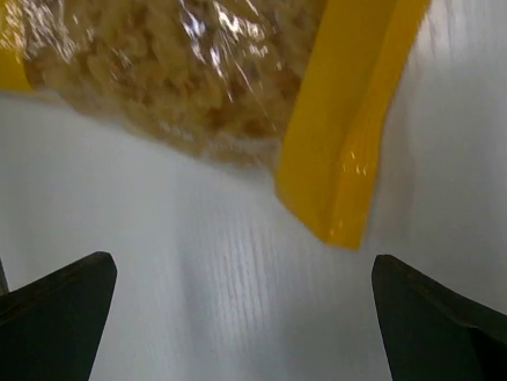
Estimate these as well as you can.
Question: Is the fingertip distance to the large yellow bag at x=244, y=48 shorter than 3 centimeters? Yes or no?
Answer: No

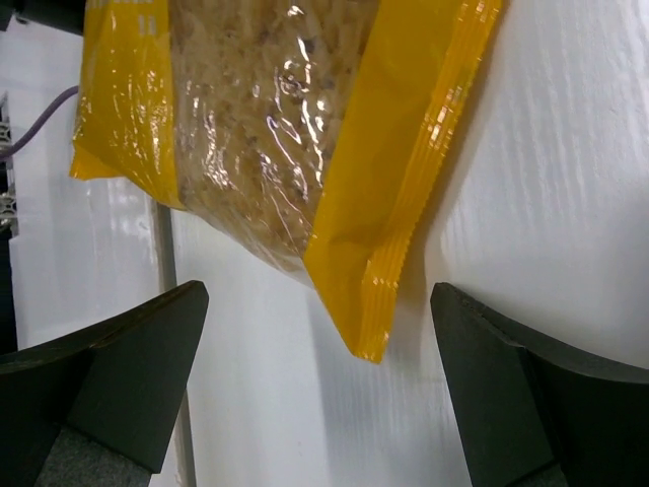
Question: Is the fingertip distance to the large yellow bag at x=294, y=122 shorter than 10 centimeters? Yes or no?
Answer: Yes

